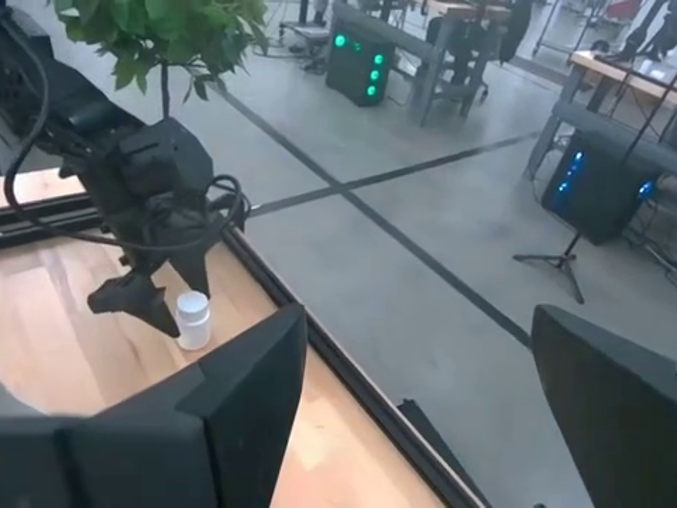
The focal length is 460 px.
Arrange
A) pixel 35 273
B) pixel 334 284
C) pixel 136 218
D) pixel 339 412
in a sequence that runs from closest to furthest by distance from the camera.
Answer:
pixel 136 218, pixel 339 412, pixel 35 273, pixel 334 284

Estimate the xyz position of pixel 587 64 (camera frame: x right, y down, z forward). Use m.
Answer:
(1.409, -1.072, 2.477)

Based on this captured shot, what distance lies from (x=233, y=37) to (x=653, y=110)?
8.188ft

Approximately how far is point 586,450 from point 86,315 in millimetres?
648

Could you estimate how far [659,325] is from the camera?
7.027 feet

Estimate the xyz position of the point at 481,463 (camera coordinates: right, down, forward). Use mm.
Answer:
(466, 679, 1451)

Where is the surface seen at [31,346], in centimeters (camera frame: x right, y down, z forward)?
(-36.2, 11.0, 56.2)

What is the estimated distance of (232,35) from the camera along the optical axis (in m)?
0.533

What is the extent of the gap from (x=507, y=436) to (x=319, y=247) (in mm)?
1143

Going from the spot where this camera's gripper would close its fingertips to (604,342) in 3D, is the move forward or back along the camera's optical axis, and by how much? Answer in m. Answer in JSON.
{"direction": "back", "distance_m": 0.031}

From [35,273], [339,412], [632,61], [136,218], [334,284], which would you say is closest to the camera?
[136,218]

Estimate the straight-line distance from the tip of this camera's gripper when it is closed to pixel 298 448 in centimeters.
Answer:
45.8

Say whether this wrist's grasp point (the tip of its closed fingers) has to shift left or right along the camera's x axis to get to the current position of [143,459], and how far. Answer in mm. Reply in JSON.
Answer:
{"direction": "left", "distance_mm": 38}

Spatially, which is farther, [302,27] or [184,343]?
[302,27]

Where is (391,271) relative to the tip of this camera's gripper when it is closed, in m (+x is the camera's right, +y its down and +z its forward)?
(0.234, 0.064, 2.023)

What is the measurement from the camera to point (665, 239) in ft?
8.920

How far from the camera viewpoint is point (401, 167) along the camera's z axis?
2.952 m

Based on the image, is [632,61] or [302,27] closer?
[632,61]

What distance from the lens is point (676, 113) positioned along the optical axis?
240.9 cm

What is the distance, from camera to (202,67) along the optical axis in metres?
0.571

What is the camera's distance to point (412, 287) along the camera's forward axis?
6.804 feet

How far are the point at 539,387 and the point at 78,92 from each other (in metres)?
1.779

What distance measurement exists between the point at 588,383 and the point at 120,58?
583 millimetres

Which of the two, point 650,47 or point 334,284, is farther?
point 650,47

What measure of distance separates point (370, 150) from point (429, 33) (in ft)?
3.922

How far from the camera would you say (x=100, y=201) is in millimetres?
483

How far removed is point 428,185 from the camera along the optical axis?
9.286 feet
